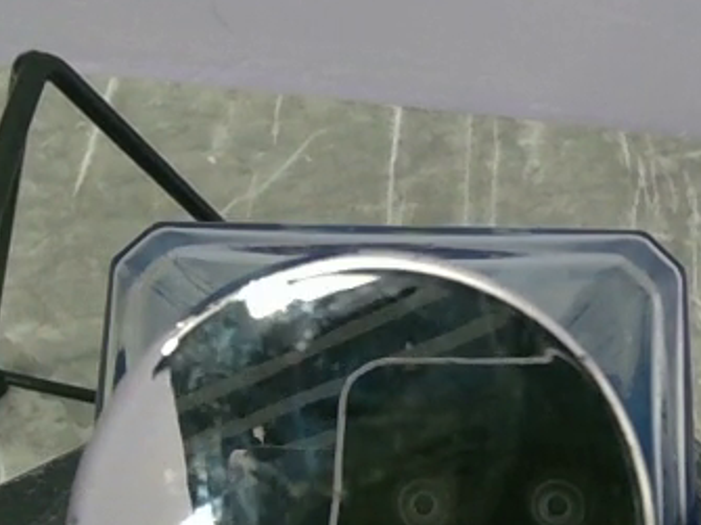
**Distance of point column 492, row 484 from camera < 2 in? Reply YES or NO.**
NO

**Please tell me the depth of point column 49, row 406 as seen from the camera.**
Estimated at 361 mm.

